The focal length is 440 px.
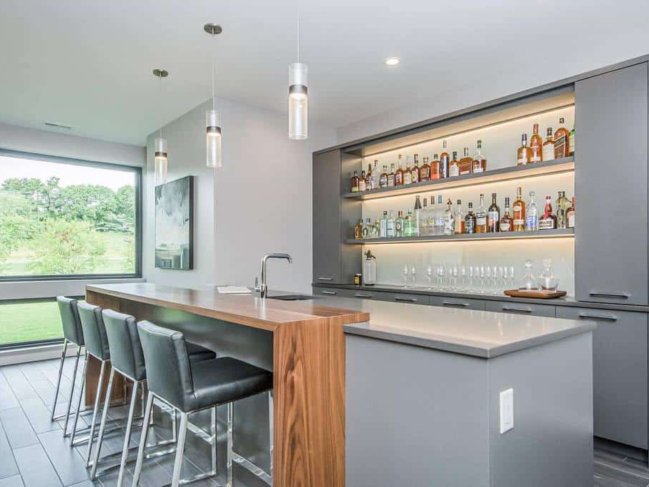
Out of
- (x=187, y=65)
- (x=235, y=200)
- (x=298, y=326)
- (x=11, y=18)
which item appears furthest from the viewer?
(x=235, y=200)

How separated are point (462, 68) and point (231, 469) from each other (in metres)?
3.21

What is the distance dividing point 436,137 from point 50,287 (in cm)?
474

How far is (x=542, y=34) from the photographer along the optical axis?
2.93 m

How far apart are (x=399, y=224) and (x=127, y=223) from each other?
3.82 metres

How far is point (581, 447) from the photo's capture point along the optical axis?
5.78 feet

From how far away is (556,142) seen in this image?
10.1 feet

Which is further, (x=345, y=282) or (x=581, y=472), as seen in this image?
(x=345, y=282)

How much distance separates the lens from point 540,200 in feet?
11.1

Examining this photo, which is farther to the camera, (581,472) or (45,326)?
(45,326)

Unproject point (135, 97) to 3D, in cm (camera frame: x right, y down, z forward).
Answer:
(-176, -136, 416)

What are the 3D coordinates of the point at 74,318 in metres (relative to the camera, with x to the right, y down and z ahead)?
(-1.72, 0.51, 3.09)

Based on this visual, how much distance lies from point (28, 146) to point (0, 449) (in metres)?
3.73

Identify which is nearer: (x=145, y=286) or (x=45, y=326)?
(x=145, y=286)

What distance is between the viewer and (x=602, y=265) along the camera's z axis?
2678mm

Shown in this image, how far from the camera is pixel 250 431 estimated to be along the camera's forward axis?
8.04ft

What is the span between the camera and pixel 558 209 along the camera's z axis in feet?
10.6

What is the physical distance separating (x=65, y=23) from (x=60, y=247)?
3.50 meters

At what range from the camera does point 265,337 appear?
7.50 ft

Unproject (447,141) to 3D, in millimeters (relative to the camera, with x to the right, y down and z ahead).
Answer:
(1123, -932, 4048)

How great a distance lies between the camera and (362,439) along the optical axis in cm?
178

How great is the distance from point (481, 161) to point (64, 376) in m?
4.45

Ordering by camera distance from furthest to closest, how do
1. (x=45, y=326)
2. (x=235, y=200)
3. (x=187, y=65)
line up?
(x=45, y=326)
(x=235, y=200)
(x=187, y=65)
